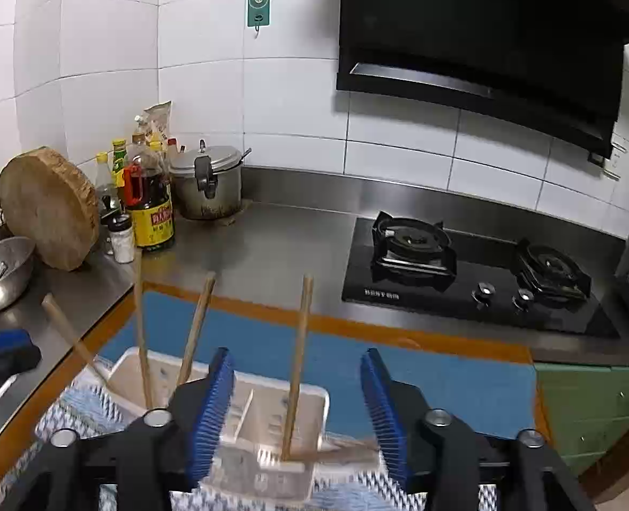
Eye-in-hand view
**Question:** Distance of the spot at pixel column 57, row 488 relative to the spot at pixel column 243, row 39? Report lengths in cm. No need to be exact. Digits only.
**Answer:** 109

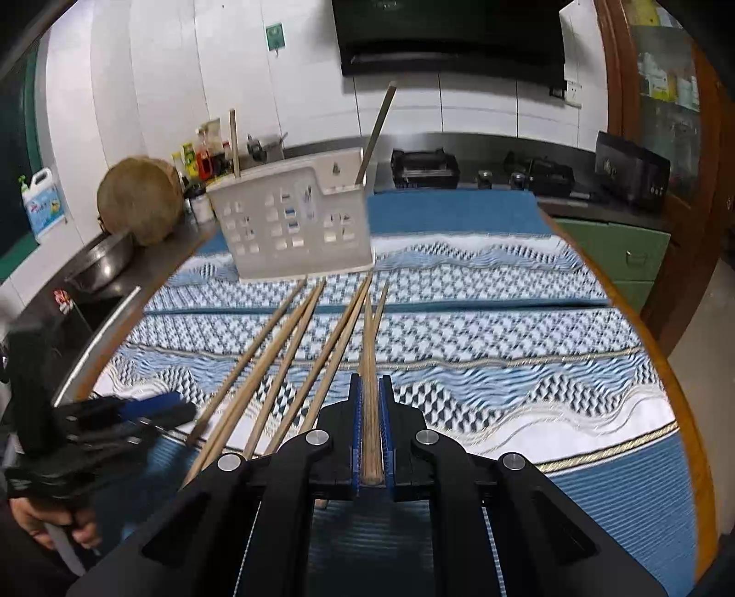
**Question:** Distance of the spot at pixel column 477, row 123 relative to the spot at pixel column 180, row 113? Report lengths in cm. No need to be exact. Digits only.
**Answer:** 118

